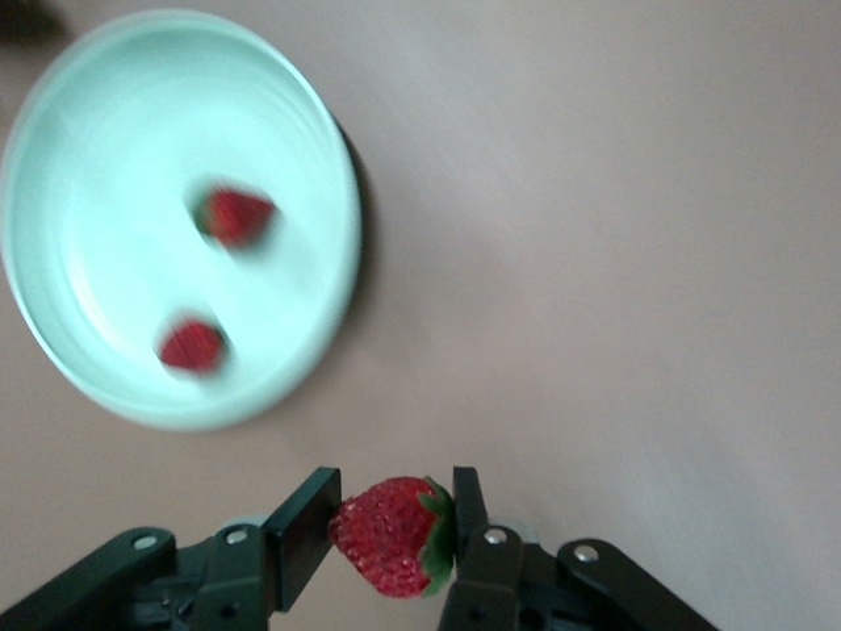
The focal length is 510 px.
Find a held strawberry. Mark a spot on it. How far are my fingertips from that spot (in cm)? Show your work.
Where the fingertips would meet: at (392, 513), depth ~ 16.4 cm
Held strawberry: at (390, 534), depth ~ 13.1 cm
Ahead = object depth - fingertip depth = 13.1 - 16.4 = -3.3 cm
Right of the fingertips ~ 0.2 cm
Down from the fingertips ~ -0.7 cm
Straight-line distance = sqrt(ahead**2 + right**2 + down**2) = sqrt((-3.3)**2 + 0.2**2 + (-0.7)**2) = 3.4 cm
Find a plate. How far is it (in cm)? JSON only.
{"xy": [79, 118], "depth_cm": 26.9}
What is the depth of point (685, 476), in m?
0.232
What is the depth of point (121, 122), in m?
0.271
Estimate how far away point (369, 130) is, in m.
0.252
